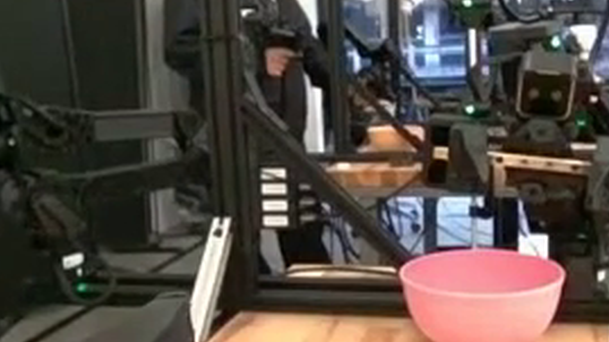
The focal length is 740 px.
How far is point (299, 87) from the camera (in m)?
2.297
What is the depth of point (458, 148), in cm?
60.0
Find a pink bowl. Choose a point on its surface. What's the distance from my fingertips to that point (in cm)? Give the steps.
Where the fingertips would meet: pixel (425, 330), depth ~ 10.9 cm
Pink bowl: pixel (465, 315), depth ~ 62.7 cm
Ahead = object depth - fingertip depth = 62.7 - 10.9 = 51.8 cm
Right of the fingertips ~ 8.4 cm
Down from the fingertips ~ 7.6 cm
Total distance = sqrt(ahead**2 + right**2 + down**2) = sqrt(51.8**2 + 8.4**2 + 7.6**2) = 53.0 cm
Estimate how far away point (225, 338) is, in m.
0.748
